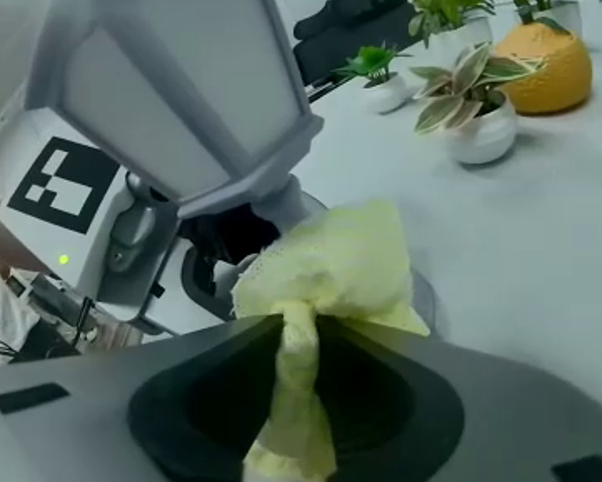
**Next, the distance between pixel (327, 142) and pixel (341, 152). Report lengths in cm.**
5.7 cm

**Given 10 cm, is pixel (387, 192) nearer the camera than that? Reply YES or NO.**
NO

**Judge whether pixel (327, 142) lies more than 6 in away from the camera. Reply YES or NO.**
YES

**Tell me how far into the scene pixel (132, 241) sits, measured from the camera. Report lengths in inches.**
4.8 in

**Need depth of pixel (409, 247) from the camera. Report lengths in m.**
0.159 m

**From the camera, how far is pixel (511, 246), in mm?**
120 mm

